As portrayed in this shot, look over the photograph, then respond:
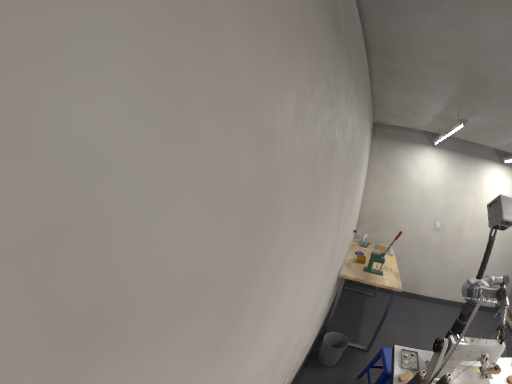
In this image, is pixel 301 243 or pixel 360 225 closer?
pixel 301 243

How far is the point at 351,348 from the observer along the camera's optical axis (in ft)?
6.022

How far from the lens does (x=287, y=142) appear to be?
1.008ft

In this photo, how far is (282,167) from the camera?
0.308m

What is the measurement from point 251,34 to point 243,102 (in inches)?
2.86

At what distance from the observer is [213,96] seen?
166mm

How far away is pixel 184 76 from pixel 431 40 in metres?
1.525

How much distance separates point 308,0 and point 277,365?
0.984m

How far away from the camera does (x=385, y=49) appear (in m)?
1.146

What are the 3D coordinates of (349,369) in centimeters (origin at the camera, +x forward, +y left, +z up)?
(154.0, -86.6, -164.4)

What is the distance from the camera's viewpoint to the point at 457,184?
8.033 feet

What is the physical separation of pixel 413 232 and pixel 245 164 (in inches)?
141.05

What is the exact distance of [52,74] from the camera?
65mm

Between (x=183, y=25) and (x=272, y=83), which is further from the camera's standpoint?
(x=272, y=83)

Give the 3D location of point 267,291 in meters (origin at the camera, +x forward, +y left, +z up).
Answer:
(0.355, -0.019, -0.166)

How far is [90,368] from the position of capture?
9.5cm

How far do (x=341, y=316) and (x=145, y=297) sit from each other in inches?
116.43

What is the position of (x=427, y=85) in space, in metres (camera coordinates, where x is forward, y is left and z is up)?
(1.400, -1.452, 0.901)

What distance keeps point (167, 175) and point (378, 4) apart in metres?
1.296

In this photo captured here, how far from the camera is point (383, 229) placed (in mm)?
3069

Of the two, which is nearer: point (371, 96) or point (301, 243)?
point (301, 243)

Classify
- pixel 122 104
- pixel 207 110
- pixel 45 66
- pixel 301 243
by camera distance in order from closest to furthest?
pixel 45 66 < pixel 122 104 < pixel 207 110 < pixel 301 243

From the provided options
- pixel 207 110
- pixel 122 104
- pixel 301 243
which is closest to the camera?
pixel 122 104
